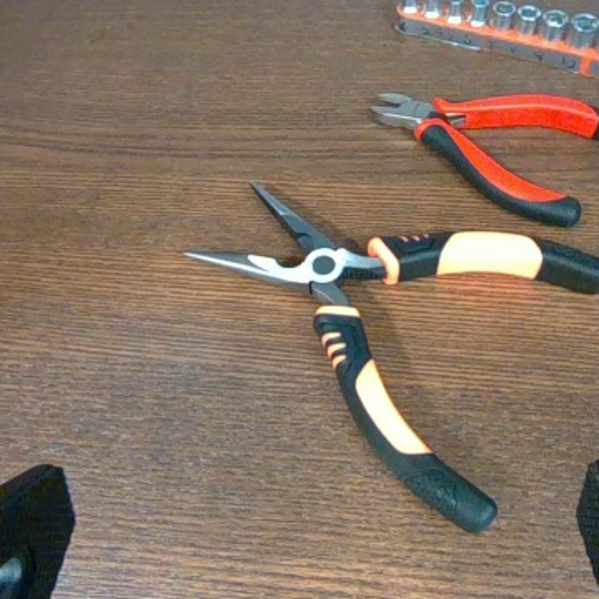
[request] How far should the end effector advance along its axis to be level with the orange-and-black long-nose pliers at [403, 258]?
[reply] That'd be 12.5 cm.
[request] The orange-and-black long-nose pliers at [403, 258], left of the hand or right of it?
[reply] The orange-and-black long-nose pliers at [403, 258]? right.
